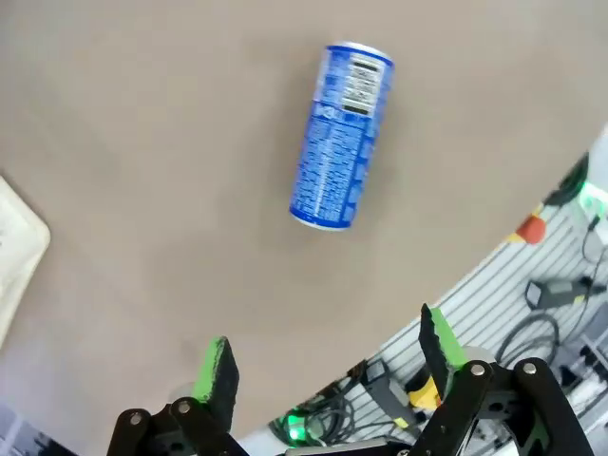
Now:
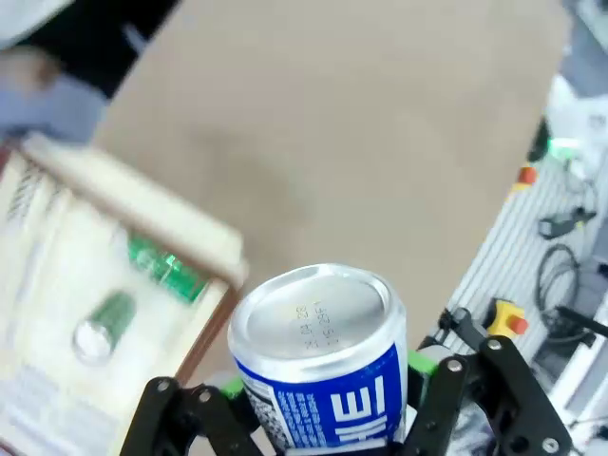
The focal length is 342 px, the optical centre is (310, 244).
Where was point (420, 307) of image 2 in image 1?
[290, 374]
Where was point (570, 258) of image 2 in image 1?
[553, 333]
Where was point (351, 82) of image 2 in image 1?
[241, 12]
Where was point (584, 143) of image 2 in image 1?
out of view
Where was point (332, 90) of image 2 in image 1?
[203, 24]
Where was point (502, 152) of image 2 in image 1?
[498, 188]
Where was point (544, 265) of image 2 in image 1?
[517, 333]
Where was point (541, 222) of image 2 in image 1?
[531, 284]
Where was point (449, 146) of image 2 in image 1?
[402, 156]
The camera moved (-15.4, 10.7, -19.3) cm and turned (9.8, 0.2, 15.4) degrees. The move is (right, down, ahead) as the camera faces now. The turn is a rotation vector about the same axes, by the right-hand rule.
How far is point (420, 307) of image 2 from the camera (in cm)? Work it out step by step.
Same point in image 1: (290, 374)
Lens distortion: too large to triangulate
Estimated depth: about 53.3 cm
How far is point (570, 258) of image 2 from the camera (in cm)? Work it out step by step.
Same point in image 1: (553, 333)
Lens distortion: too large to triangulate
Estimated depth: about 76.9 cm
